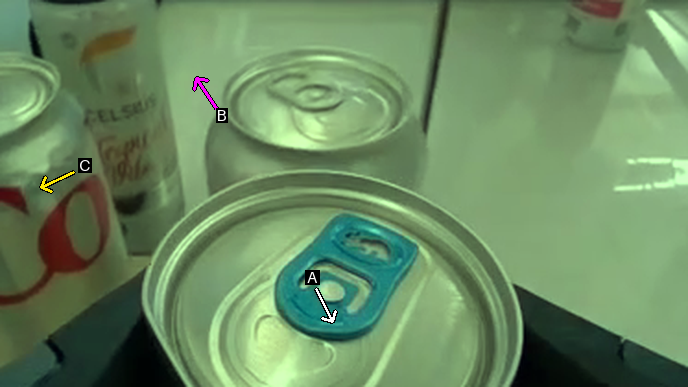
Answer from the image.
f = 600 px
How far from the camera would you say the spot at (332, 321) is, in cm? 8.2 centimetres
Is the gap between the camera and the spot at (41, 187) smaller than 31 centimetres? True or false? True
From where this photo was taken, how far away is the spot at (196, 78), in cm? 51.8 centimetres
